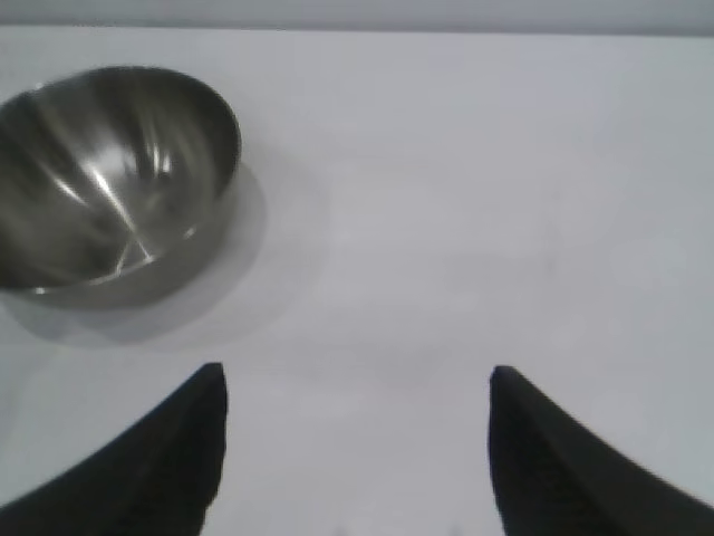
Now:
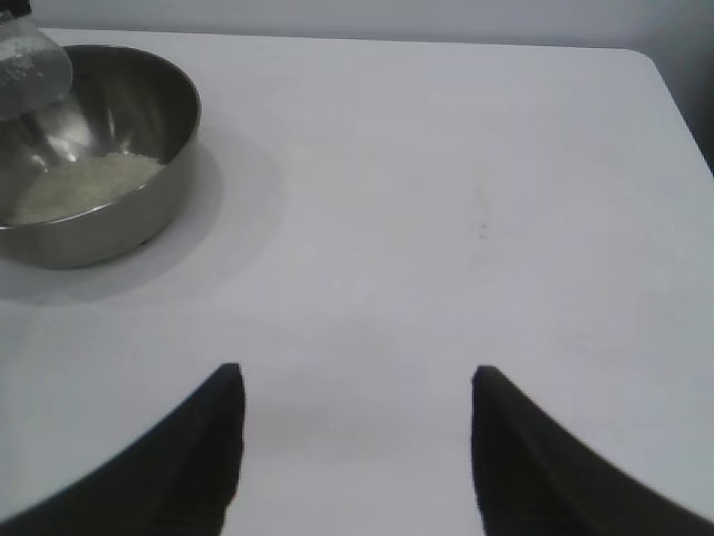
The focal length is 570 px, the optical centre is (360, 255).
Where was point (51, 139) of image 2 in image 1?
[86, 162]
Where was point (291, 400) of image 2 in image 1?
[336, 474]
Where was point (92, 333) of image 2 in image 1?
[132, 387]
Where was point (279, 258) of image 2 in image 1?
[322, 301]
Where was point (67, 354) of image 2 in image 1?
[108, 411]
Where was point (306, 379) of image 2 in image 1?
[351, 449]
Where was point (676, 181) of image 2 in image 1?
out of view
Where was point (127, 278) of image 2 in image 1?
[166, 323]
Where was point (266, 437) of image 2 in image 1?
[309, 517]
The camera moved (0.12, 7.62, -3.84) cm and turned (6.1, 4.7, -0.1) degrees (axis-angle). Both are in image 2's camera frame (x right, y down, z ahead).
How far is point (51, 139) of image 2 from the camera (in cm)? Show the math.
In image 1: (86, 162)
Lens distortion: small
Without the rotation = (86, 162) rotated by (-6.1, -4.7, 0.1) degrees = (30, 220)
Shift in y = 220 − 139 = 81 px
Pixels from centre = 220 − 255 = -35 px
Depth = (focal length × move down − pixels from centre × move ahead) / shift = (570 × 7.62 − (-35) × (-3.84)) / 81 = (4343.4 − 134.4) / 81 = 4209 / 81 = 52.0 cm
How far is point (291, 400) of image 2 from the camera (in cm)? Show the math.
In image 1: (336, 474)
Lens distortion: small
Without the rotation = (336, 474) rotated by (-6.1, -4.7, 0.1) degrees = (286, 549)
Shift in y = 549 − 400 = 149 px
Pixels from centre = 549 − 255 = 294 px
Depth = (focal length × move down − pixels from centre × move ahead) / shift = (570 × 7.62 − 294 × (-3.84)) / 149 = (4343.4 − (-1128.96)) / 149 = 5472.36 / 149 = 36.7 cm
